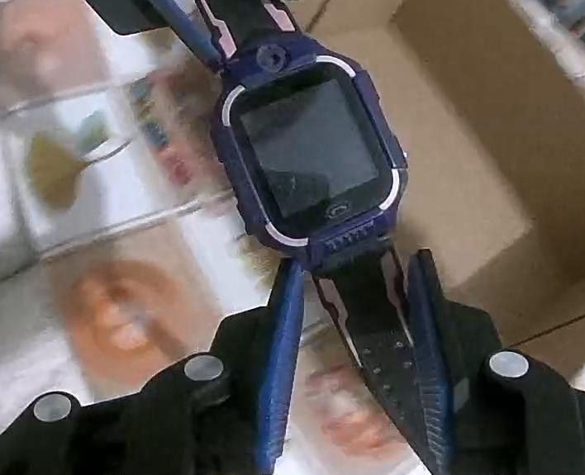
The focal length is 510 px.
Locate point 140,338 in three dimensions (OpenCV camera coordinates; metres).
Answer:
(-0.080, 0.055, 0.258)

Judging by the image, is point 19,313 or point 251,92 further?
point 19,313

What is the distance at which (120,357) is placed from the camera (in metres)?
0.250

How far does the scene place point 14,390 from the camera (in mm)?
222

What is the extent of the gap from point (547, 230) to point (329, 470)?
0.919ft

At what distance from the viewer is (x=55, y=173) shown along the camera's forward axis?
274 mm

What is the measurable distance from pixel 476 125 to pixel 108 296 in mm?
338

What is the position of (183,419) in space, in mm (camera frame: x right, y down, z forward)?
(-16, 27, 71)

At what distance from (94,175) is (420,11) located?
0.322 meters

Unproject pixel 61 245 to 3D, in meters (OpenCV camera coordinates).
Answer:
(-0.126, 0.009, 0.260)

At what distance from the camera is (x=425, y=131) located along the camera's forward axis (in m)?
0.398

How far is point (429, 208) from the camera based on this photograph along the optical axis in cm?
36.6

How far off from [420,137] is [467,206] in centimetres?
6.7

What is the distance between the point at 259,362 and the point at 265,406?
0.39 inches

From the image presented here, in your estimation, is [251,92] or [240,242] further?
[240,242]

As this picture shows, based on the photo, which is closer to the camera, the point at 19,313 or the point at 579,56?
the point at 19,313

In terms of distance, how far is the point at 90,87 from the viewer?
11.94 inches

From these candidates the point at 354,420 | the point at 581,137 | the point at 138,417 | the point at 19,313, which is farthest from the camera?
the point at 581,137

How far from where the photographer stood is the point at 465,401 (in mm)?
75

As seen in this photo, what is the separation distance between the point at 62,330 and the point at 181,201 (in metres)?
0.105

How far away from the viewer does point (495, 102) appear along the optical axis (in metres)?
0.405

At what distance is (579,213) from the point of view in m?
0.383

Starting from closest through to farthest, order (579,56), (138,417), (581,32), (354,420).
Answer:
(138,417), (354,420), (579,56), (581,32)
